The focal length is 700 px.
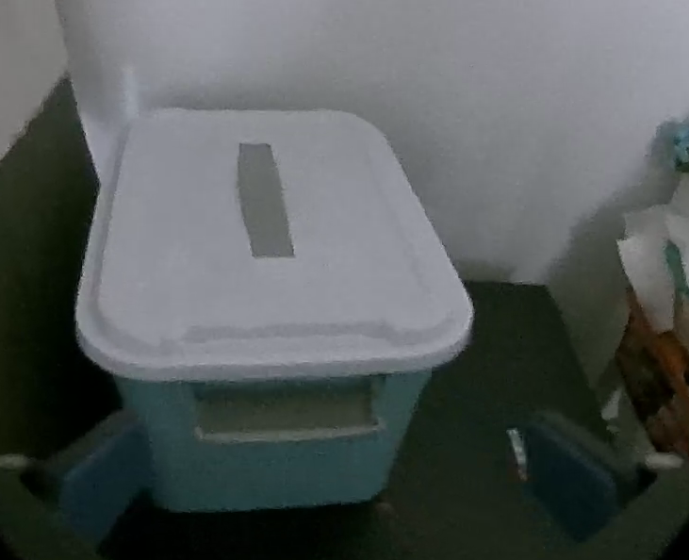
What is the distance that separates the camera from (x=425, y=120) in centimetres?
59.4

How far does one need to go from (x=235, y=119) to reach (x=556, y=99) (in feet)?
0.995

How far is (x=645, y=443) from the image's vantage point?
0.558 metres

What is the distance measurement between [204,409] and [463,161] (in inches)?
15.52

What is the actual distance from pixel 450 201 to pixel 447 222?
0.90 inches

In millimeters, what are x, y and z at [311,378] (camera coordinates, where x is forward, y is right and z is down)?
(321, -15, 46)

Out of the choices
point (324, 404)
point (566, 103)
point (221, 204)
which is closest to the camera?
point (324, 404)

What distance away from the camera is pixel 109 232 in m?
0.333

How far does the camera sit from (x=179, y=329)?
0.965ft

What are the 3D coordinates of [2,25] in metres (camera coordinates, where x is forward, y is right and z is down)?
(0.352, -0.200, -0.147)

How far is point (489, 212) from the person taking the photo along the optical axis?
659 millimetres

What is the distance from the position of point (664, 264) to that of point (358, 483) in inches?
14.07

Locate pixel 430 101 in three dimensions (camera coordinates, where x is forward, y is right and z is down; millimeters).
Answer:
(584, 74, -154)

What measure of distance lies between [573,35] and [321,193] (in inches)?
12.19

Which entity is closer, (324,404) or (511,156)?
(324,404)

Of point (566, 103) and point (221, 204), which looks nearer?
point (221, 204)

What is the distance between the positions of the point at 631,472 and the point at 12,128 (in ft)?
1.250

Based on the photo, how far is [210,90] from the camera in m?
0.559

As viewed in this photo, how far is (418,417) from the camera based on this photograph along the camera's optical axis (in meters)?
0.487

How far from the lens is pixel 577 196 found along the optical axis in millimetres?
658

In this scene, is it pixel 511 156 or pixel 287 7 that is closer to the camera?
pixel 287 7

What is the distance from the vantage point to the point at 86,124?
56.3 cm

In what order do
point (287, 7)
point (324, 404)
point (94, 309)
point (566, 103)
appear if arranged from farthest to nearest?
point (566, 103), point (287, 7), point (324, 404), point (94, 309)
